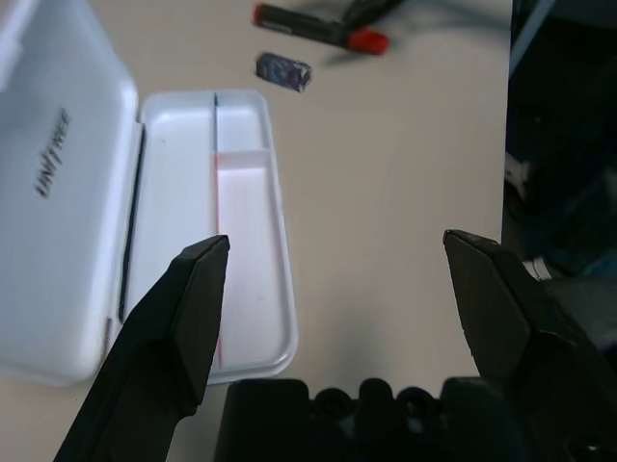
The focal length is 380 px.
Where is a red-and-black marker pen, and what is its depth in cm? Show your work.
Position in the image: (364, 40)
Edges: (254, 14), (387, 45)
Size in the image = sqrt((387 - 254)^2 + (45 - 14)^2) = 137 px
Real size ≈ 12.4 cm
Depth = focal length * real size / size in the image = 380 * 12.4 / 137 = 34.4 cm
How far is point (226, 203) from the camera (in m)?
0.23
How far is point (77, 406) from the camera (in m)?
0.17
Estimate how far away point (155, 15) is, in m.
0.34
